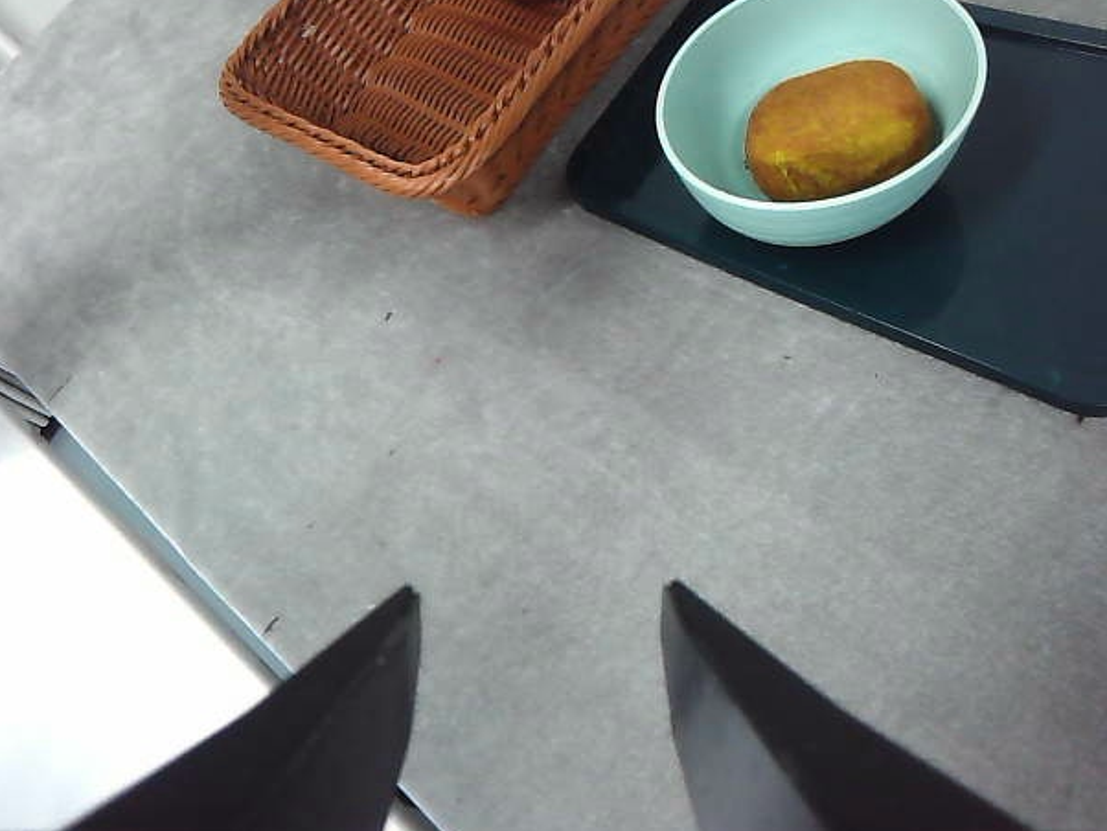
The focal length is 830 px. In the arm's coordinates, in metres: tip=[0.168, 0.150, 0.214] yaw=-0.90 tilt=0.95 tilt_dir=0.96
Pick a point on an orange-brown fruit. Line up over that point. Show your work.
Orange-brown fruit: pixel (839, 129)
Spot straight below the gripper: (748, 772)
Gap right in the image ≈ 0.069 m
Gap up in the image ≈ 0.219 m
Image right, in the arm's axes = (cos(yaw), sin(yaw)) = (cos(-0.90), sin(-0.90)) = (0.622, -0.783)
Image up, in the arm's axes = (-sin(yaw), cos(yaw)) = (0.783, 0.622)
Move = gap right × image right + gap up × image up = 0.069 × (0.622, -0.783) + 0.219 × (0.783, 0.622) = (0.214, 0.082) m
New position = tip + move = (0.168, 0.150) + (0.214, 0.082) = (0.382, 0.232) m
Length of the move = √(0.214² + 0.082²) = 0.229 m
Lined up before moving (within 0.02 m)? 0.229 ≥ 0.02, so no
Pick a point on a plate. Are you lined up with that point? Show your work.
Plate: pixel (1019, 250)
Spot straight below the gripper: (748, 772)
Gap right in the image ≈ 0.126 m
Gap up in the image ≈ 0.181 m
Image right, in the arm's axes = (cos(yaw), sin(yaw)) = (cos(-0.90), sin(-0.90)) = (0.622, -0.783)
Image up, in the arm's axes = (-sin(yaw), cos(yaw)) = (0.783, 0.622)
Move = gap right × image right + gap up × image up = 0.126 × (0.622, -0.783) + 0.181 × (0.783, 0.622) = (0.220, 0.014) m
New position = tip + move = (0.168, 0.150) + (0.220, 0.014) = (0.388, 0.164) m
Length of the move = √(0.220² + 0.014²) = 0.220 m
Lined up (within 0.02 m)? 0.220 ≥ 0.02, so no
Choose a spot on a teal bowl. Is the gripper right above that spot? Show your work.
Teal bowl: pixel (707, 85)
Spot straight below the gripper: (748, 772)
Gap right in the image ≈ 0.023 m (as if seen from straight overhead; perspective puts the point's pixel left of the landing spot)
Gap up in the image ≈ 0.267 m
Image right, in the arm's axes = (cos(yaw), sin(yaw)) = (cos(-0.90), sin(-0.90)) = (0.622, -0.783)
Image up, in the arm's axes = (-sin(yaw), cos(yaw)) = (0.783, 0.622)
Move = gap right × image right + gap up × image up = 0.023 × (0.622, -0.783) + 0.267 × (0.783, 0.622) = (0.223, 0.148) m
New position = tip + move = (0.168, 0.150) + (0.223, 0.148) = (0.391, 0.298) m
Length of the move = √(0.223² + 0.148²) = 0.268 m
Lined up (within 0.02 m)? 0.268 ≥ 0.02, so no
